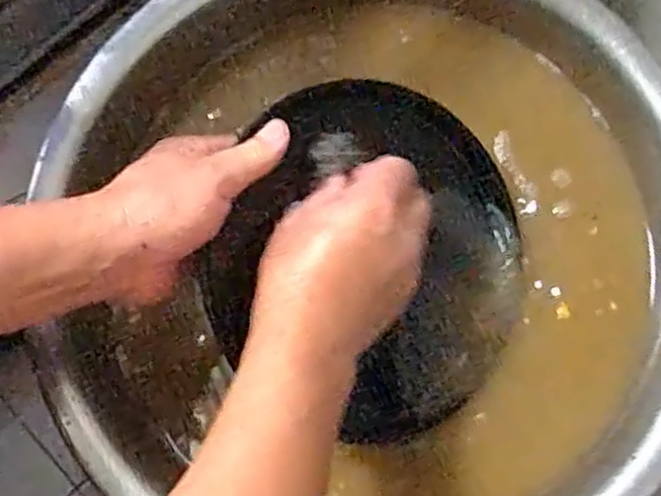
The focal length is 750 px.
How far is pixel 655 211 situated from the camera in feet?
1.69

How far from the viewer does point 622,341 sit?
1.690ft

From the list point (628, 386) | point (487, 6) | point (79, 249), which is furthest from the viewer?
point (487, 6)

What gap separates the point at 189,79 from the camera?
1.893 feet

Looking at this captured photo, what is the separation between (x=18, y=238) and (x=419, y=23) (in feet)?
1.15

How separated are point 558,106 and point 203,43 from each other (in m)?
0.27

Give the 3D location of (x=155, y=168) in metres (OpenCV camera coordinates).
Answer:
(-0.098, -0.045, 0.425)

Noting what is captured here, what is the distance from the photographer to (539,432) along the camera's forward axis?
0.51 m

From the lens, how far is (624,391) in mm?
506

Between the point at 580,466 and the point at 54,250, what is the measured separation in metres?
0.36

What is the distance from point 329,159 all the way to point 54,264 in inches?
7.13

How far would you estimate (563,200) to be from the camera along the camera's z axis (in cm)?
54.6

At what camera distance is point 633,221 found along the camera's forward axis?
52.6 cm

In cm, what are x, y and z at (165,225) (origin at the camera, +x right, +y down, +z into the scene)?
(-8.8, -1.2, 40.6)

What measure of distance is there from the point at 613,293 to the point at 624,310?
0.01 m

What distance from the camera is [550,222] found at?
0.54 metres

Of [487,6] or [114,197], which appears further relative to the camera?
[487,6]

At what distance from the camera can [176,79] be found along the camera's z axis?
0.57 metres

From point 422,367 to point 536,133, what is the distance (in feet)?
0.67

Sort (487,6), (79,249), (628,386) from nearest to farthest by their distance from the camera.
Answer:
(79,249)
(628,386)
(487,6)

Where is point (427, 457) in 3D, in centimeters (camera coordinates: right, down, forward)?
(6.7, 14.5, 51.6)

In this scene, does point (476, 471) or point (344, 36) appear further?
point (344, 36)

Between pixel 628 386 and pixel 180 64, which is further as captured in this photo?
pixel 180 64
